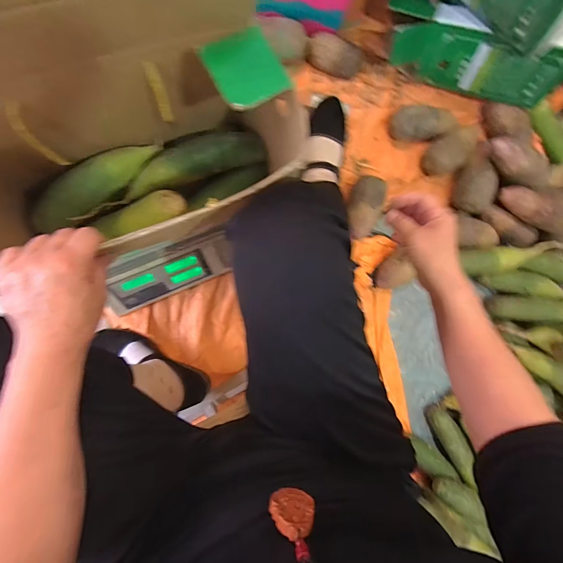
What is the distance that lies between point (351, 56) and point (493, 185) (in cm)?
39.8

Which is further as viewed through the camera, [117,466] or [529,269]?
[529,269]

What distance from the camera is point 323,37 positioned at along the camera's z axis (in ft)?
2.090

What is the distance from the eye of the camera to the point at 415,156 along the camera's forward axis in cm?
71.9

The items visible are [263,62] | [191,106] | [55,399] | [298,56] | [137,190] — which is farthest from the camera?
[298,56]

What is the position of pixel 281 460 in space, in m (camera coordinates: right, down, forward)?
(0.000, 0.176, 0.319)

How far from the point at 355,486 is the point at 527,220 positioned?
0.700m

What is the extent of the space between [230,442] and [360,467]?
0.141 meters

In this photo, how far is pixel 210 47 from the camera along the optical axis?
0.295 metres

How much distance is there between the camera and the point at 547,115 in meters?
0.732

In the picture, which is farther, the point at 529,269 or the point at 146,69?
the point at 529,269

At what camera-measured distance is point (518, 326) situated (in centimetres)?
74.1

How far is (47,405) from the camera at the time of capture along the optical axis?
26.4 cm

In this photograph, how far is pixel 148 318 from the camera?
0.651m

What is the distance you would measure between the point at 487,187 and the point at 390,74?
0.322 m

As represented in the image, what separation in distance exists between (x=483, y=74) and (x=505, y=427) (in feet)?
2.204

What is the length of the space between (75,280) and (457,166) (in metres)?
0.738

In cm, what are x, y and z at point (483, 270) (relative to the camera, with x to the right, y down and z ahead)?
(43.6, -2.4, 70.2)

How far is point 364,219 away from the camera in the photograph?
2.134ft

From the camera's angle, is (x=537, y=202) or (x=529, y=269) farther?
(x=529, y=269)

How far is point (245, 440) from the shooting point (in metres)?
0.351

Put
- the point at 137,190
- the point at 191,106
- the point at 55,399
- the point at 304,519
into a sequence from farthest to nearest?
the point at 137,190 → the point at 191,106 → the point at 55,399 → the point at 304,519

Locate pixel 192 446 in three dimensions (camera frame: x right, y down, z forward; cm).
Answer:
(-9.9, 18.4, 36.2)
